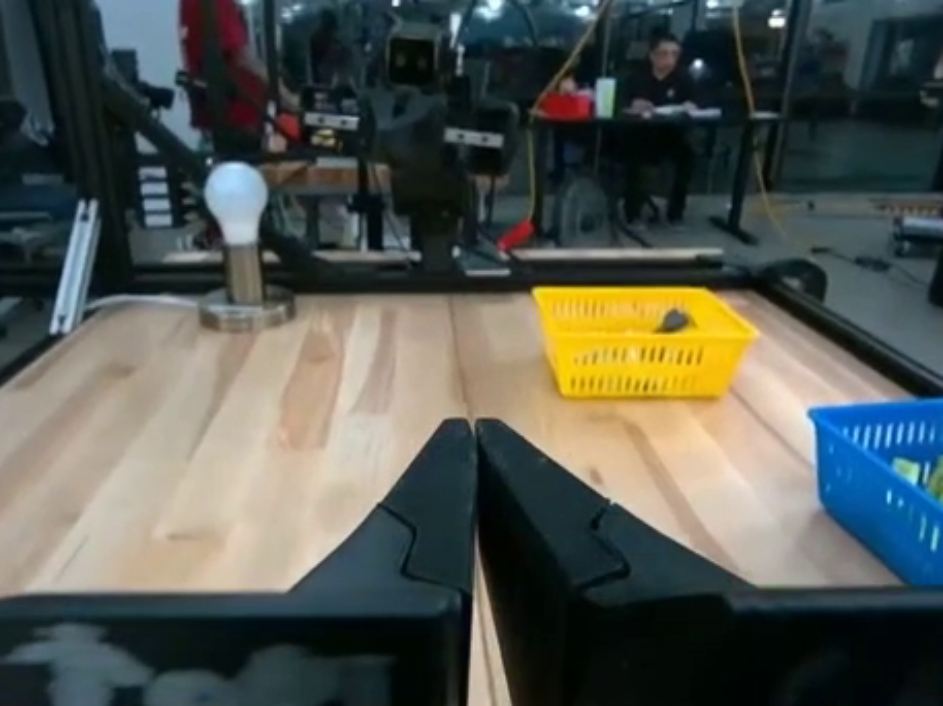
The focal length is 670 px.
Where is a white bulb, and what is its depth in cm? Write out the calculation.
Position in the image: (234, 186)
Endpoints: (236, 162), (236, 244)
Span in the image = 244 - 162 = 82 px
True span ~ 7.8 cm
Depth = focal length * true span / span in the image = 670 * 7.8 / 82 = 63.7 cm
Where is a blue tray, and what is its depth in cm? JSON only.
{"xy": [935, 550], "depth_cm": 30.5}
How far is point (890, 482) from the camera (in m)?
0.323
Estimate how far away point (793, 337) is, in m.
0.631
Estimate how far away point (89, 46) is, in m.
0.651
